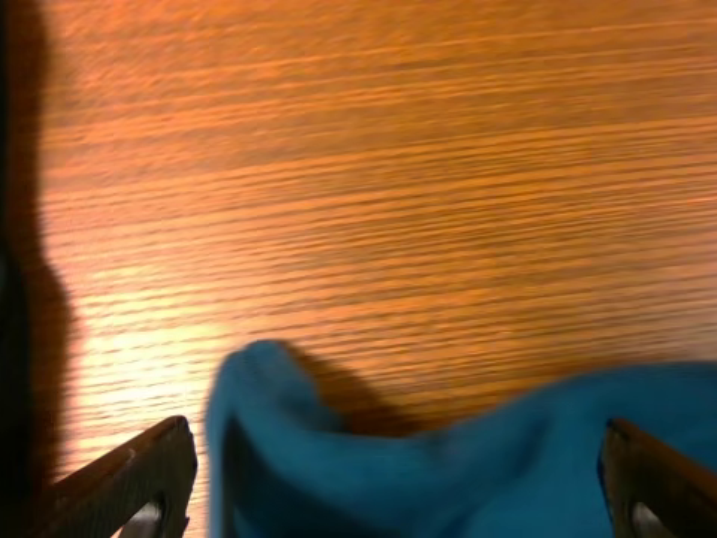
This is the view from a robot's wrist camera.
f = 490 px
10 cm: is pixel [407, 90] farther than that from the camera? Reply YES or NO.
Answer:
YES
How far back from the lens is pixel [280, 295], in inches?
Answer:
5.7 in
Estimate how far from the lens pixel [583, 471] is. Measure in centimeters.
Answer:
12.4 cm
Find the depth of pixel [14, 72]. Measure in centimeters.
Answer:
16.9 cm
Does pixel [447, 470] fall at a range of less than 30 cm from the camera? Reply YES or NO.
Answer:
YES
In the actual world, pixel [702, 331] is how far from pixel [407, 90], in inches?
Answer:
4.5 in
